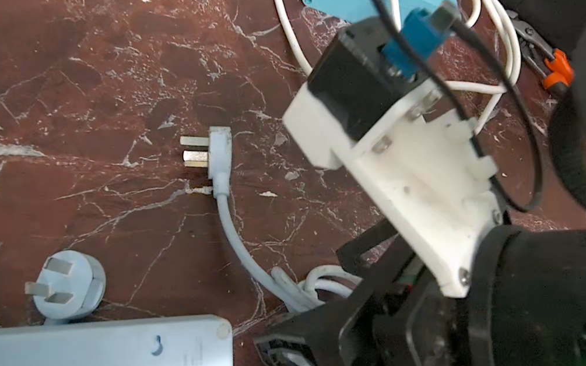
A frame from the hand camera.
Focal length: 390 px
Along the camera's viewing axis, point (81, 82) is 280 mm out.
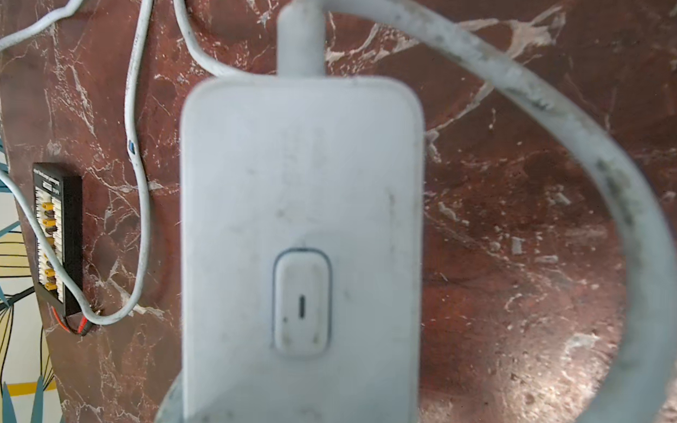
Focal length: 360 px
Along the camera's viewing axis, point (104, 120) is 311 mm out.
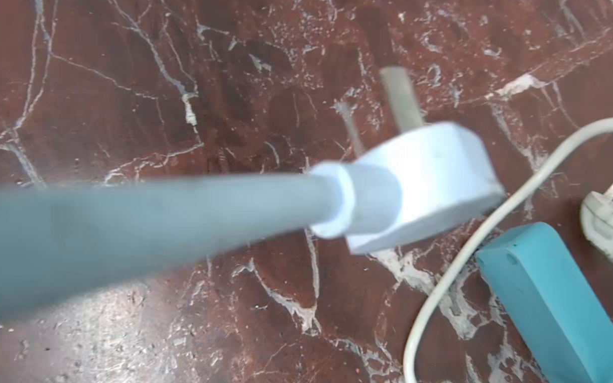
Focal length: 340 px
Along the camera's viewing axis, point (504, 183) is 235 mm out.
